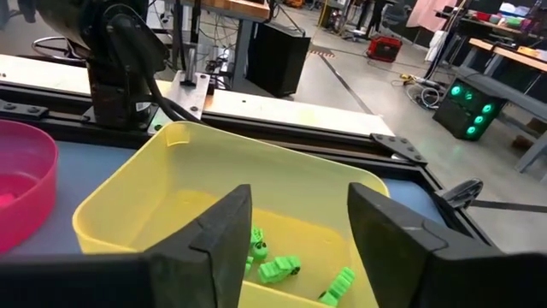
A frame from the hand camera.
Question: Find: distance between gripper tips and the yellow bin seen at [128, 201]. I need it in inches. Digits only.
Answer: 5.5

